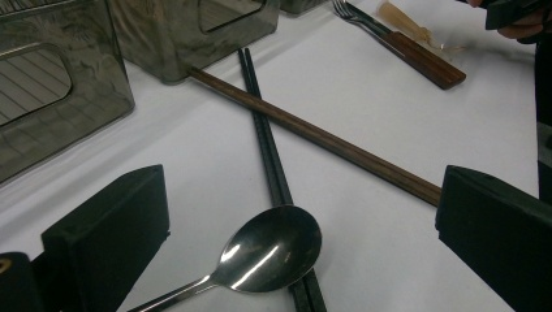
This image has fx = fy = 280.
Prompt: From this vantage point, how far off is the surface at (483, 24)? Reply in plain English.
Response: Close to 413 mm.

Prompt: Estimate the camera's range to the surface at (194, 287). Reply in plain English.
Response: Estimated at 130 mm.

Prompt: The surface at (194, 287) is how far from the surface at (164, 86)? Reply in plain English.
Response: About 156 mm, straight-line.

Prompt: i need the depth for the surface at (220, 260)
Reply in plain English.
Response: Close to 137 mm.

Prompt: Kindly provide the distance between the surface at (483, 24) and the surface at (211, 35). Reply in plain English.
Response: approx 415 mm

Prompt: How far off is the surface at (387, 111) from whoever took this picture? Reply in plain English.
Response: Estimated at 244 mm.

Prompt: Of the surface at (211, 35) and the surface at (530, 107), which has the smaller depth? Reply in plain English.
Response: Should be the surface at (211, 35).

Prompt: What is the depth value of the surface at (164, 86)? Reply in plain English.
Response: That's 222 mm.

